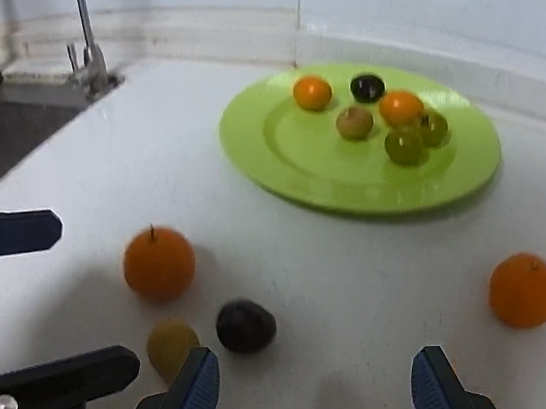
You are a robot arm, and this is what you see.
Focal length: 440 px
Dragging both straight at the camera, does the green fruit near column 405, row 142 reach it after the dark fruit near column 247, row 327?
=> yes
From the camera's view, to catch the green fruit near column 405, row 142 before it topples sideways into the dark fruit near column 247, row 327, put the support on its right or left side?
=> left
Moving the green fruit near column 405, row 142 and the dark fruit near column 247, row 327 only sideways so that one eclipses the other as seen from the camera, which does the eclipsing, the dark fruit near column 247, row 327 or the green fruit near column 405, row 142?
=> the dark fruit
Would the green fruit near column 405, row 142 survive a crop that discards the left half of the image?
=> yes
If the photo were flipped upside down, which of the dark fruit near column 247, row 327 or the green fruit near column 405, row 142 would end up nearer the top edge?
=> the dark fruit
